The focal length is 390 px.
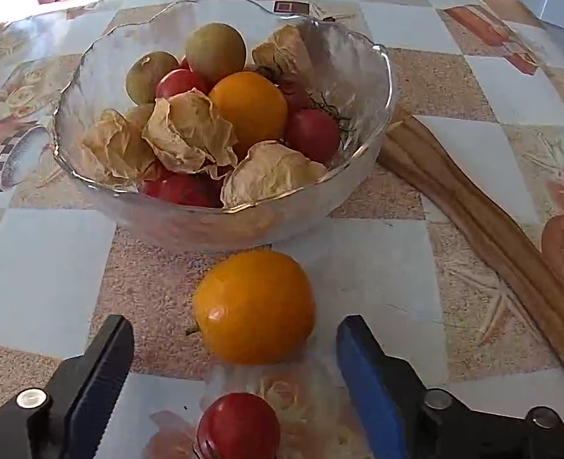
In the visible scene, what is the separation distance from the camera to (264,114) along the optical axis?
136mm

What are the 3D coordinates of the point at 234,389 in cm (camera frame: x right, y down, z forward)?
(-1.4, 5.1, 11.6)

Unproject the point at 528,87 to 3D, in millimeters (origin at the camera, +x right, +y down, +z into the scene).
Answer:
(162, -88, 203)

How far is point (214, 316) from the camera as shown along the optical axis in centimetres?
10.3

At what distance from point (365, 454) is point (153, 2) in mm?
320

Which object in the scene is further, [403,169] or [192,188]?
[403,169]

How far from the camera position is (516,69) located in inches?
8.40

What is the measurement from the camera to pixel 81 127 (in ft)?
0.414

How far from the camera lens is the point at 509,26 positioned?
24.7 cm

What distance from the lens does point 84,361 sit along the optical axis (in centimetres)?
8.2

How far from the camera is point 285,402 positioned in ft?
0.375

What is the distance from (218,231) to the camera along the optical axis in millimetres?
106

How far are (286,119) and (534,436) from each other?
5.18 inches

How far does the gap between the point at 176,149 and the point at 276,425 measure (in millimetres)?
85

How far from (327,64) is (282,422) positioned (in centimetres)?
14.1

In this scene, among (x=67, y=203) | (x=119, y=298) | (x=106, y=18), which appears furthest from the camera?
(x=106, y=18)

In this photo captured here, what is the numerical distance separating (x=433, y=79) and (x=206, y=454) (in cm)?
21.6

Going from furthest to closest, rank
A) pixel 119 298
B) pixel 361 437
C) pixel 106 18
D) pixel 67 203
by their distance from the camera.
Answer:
pixel 106 18, pixel 67 203, pixel 119 298, pixel 361 437

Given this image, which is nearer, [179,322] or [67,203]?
[179,322]

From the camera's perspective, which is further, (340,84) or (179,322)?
(340,84)

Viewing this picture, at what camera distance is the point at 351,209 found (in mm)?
154

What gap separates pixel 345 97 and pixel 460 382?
11.7cm

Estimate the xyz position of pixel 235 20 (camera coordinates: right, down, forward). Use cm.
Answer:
(-1.9, -9.4, 15.7)
